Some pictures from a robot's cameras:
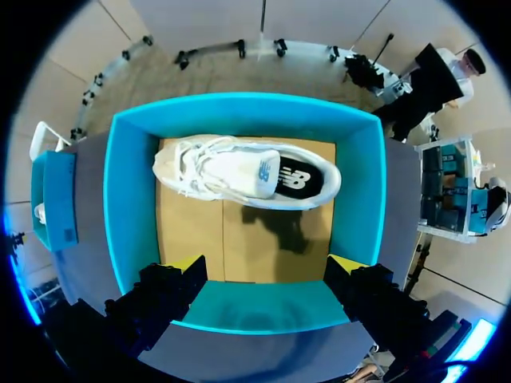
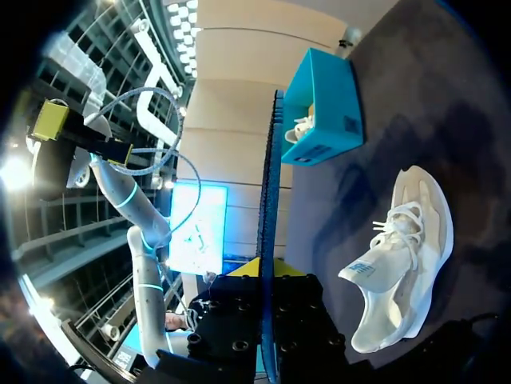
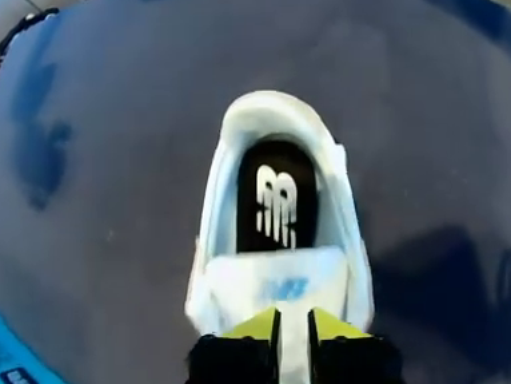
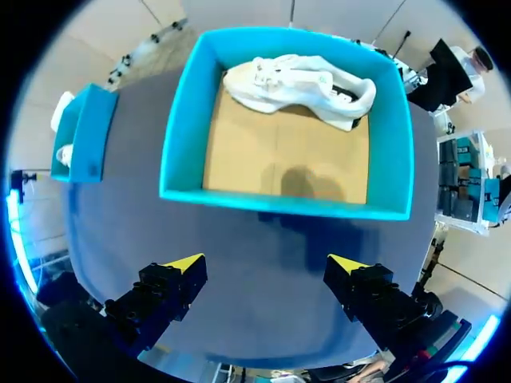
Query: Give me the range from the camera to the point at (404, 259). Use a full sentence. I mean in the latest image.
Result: The point at (404, 259) is at a depth of 34 centimeters.
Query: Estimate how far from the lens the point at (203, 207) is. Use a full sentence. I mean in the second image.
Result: The distance between the camera and the point at (203, 207) comes out to 176 centimeters.
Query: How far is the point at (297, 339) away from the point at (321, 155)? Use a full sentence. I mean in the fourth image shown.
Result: Taking depth into account, the point at (297, 339) and the point at (321, 155) are 51 centimeters apart.
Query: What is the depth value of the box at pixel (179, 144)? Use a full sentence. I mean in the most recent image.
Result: From the lens, the box at pixel (179, 144) is about 22 centimeters away.
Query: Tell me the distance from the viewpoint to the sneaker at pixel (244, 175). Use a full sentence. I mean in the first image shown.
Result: The distance between the camera and the sneaker at pixel (244, 175) comes out to 21 centimeters.
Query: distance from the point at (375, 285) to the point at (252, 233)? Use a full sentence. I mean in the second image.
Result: distance from the point at (375, 285) to the point at (252, 233) is roughly 205 centimeters
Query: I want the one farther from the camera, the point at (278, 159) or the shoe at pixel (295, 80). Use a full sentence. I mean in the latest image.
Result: Of the point at (278, 159) and the shoe at pixel (295, 80), the one with the larger depth is the point at (278, 159).
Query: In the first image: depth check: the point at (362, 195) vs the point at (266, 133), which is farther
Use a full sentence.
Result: Measured from the camera, the farther of the point at (362, 195) and the point at (266, 133) is the point at (266, 133).
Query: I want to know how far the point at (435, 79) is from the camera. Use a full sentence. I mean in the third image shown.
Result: As far as I can tell, the point at (435, 79) is 23 centimeters from the camera.
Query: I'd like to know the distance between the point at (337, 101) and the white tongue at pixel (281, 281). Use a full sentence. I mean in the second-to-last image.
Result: The estimated distance from the white tongue at pixel (281, 281) to the point at (337, 101) is 19 centimeters.
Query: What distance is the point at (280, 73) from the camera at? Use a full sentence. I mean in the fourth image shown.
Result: The distance from the camera to the point at (280, 73) is 23 centimeters.
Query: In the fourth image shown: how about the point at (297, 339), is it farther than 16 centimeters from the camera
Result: Yep
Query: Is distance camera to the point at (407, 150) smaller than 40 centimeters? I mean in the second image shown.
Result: Yep
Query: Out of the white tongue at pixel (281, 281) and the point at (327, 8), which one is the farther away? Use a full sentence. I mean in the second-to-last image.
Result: As for the white tongue at pixel (281, 281) and the point at (327, 8), the farther away is the point at (327, 8).
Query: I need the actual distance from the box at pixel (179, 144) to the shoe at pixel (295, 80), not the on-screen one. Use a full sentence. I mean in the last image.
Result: The vector from the box at pixel (179, 144) to the shoe at pixel (295, 80) has a length of 20 centimeters.
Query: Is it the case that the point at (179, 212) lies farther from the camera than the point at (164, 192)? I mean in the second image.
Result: Nope
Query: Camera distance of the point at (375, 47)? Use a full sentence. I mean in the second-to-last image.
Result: The point at (375, 47) sits 25 centimeters from the camera.
